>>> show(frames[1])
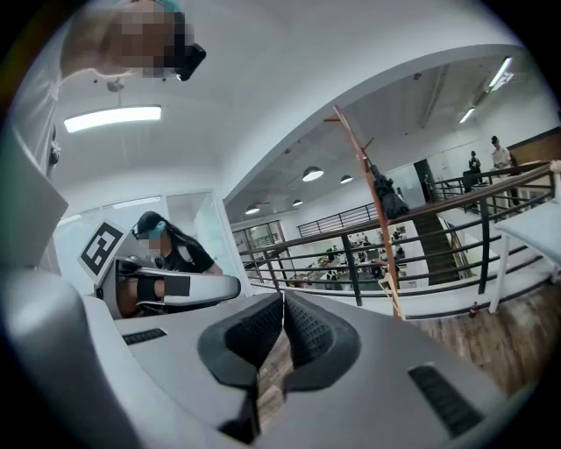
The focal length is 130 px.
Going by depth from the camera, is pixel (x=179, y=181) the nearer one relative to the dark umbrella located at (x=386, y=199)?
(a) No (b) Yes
(a)
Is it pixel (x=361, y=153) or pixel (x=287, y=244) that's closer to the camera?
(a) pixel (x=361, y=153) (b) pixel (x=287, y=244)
(a)
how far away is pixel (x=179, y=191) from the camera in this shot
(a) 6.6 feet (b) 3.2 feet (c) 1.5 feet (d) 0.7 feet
(a)
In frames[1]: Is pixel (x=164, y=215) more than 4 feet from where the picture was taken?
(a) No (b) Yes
(b)
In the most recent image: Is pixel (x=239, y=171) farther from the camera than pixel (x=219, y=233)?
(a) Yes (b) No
(b)
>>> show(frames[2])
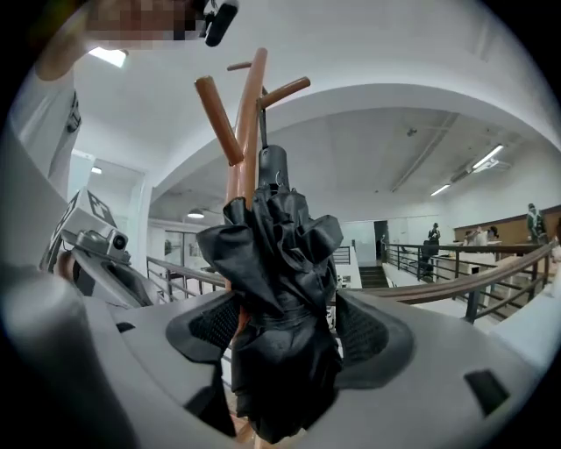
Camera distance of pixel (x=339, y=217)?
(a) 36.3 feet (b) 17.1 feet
(b)
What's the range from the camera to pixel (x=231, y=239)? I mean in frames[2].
0.3 feet
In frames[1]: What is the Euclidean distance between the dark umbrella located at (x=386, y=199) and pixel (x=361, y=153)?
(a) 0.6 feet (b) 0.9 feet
(b)
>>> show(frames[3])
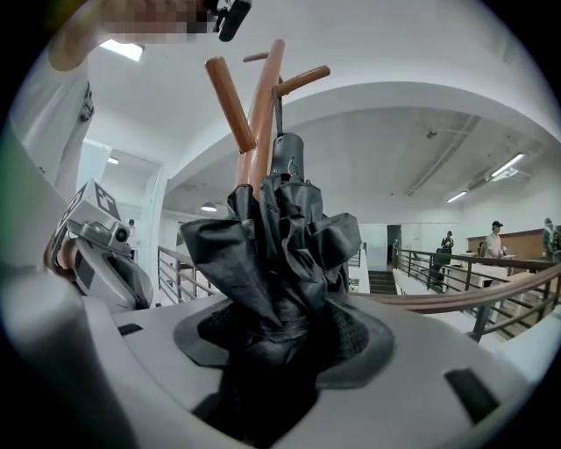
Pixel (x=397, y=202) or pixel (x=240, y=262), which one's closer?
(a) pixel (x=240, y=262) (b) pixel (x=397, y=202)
(a)
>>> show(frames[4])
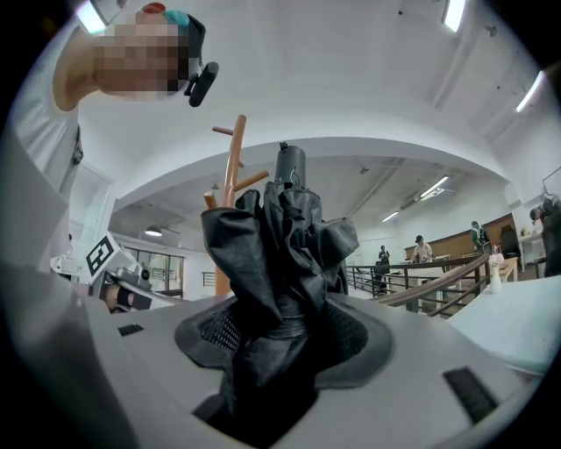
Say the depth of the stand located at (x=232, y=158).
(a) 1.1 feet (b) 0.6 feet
(a)
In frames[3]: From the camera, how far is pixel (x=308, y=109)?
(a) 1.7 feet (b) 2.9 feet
(b)
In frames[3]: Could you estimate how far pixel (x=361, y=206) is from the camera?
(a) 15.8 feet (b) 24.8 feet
(a)
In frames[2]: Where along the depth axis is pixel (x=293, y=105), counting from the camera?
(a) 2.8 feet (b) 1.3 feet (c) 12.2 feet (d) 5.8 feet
(a)
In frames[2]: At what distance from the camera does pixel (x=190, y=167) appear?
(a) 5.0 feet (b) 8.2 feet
(a)
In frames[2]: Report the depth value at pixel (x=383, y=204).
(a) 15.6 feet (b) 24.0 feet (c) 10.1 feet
(a)
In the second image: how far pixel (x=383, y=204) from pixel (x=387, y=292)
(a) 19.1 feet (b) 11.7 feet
(a)
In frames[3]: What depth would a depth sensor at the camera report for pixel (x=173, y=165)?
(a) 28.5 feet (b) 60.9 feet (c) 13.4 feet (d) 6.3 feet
(d)
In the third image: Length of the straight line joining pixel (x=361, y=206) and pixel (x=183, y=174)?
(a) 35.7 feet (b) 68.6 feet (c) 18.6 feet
(c)
